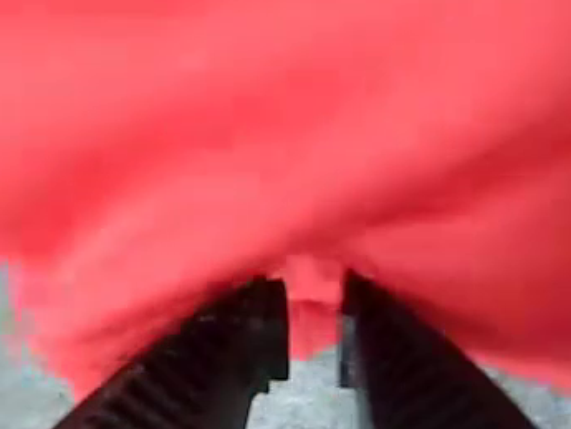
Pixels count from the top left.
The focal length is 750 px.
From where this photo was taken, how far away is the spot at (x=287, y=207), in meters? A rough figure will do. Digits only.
0.13
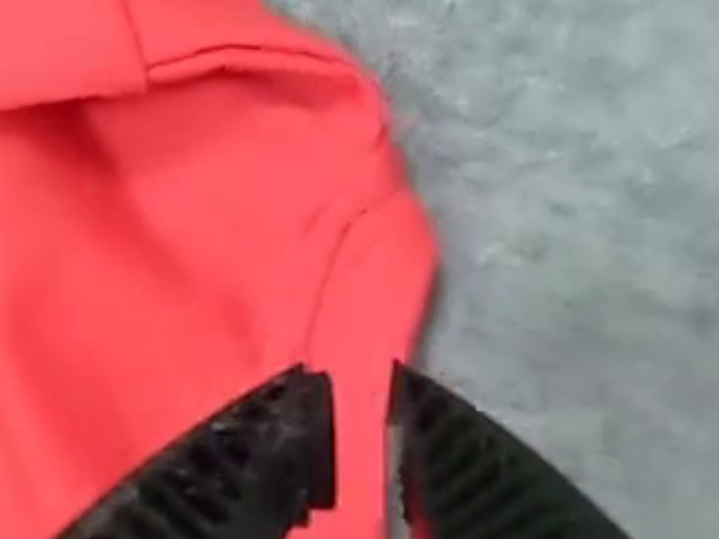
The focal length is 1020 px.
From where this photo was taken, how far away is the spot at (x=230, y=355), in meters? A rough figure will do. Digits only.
0.19
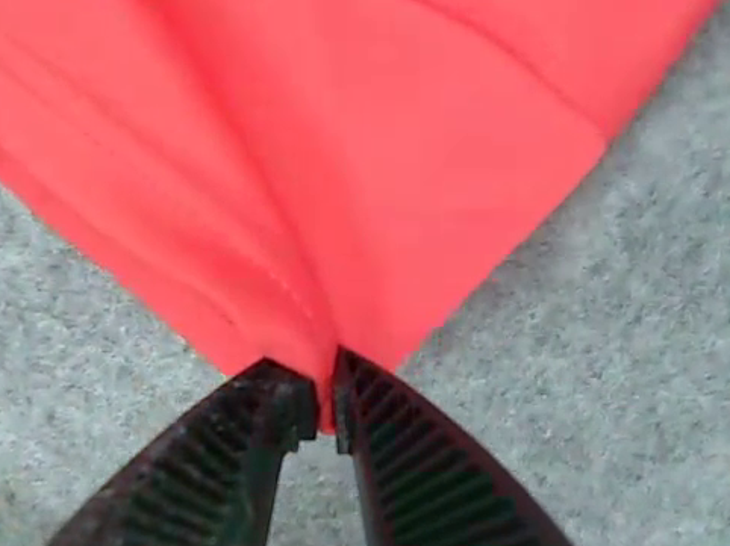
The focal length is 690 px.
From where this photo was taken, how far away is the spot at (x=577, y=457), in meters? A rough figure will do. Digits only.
0.22
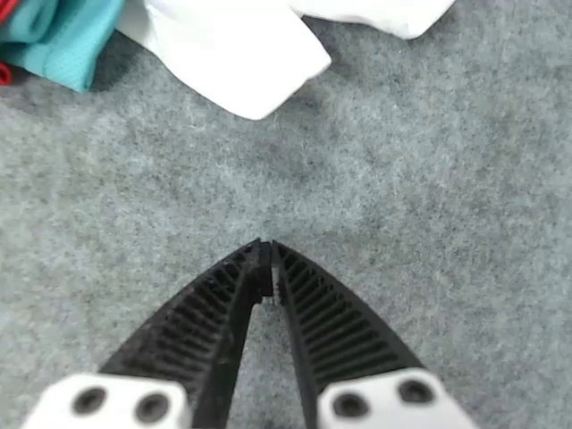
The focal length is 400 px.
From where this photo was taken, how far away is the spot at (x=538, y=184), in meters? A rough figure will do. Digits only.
0.15
